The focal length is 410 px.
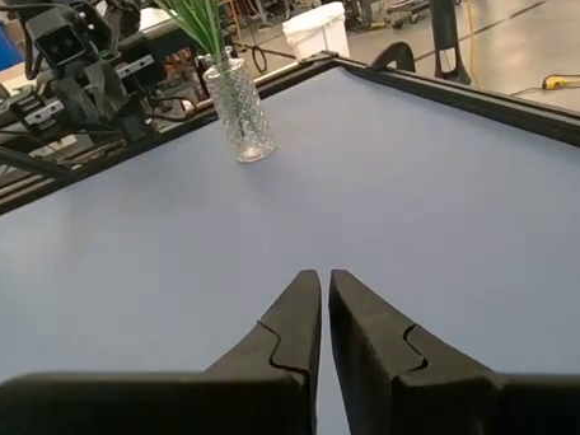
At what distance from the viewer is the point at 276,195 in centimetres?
43.6

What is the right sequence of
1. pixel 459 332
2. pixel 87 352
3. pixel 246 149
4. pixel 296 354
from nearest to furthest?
pixel 296 354
pixel 459 332
pixel 87 352
pixel 246 149

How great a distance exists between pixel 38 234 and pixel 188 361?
0.389 m

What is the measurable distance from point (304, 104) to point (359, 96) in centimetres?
8.8

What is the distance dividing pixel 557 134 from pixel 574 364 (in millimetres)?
238

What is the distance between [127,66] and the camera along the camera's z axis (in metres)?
0.519

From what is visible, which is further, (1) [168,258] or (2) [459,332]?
(1) [168,258]

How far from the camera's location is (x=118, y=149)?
2.300 feet

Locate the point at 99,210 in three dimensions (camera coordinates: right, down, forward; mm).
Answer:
(-259, -10, 553)

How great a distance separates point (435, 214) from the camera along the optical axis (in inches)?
12.96

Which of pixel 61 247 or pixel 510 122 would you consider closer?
pixel 510 122

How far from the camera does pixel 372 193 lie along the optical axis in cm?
38.2

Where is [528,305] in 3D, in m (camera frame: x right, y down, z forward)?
(0.137, 0.051, 0.236)

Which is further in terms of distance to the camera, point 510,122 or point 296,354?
point 510,122

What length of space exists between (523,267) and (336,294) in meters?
0.219

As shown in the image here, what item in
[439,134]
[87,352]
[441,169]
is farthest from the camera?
[439,134]

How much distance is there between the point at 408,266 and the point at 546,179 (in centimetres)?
13.6

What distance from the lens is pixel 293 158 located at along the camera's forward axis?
0.500m

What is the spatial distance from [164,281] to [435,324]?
0.774 feet

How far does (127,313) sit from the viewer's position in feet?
1.138

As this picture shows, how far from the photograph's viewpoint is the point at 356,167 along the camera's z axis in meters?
0.432

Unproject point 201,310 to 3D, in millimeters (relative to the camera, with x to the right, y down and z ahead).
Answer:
(-70, 73, 321)

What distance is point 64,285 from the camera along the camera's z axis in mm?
418
